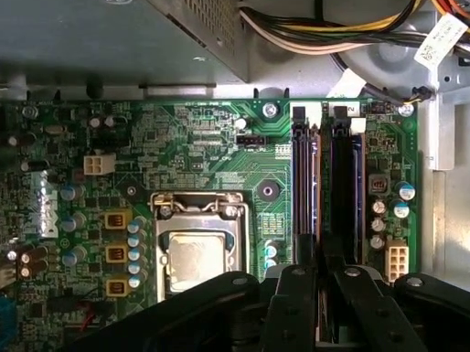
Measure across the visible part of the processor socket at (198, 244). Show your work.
True span ≈ 4.9 cm
Opposite edges: (156, 247), (247, 241)
Span in the image = √((247 − 156)² + (247 − 241)²) = 91 px
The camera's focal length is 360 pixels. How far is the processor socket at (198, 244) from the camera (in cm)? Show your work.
Distance = focal length × true span ÷ span in the image = 360 × 4.9 ÷ 91 = 19.4 cm
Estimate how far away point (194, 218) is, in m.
0.19
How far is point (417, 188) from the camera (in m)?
0.20
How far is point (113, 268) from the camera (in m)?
0.20
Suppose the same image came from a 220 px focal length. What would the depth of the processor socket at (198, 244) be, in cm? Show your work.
Distance = focal length × true span ÷ span in the image = 220 × 4.9 ÷ 91 = 11.8 cm
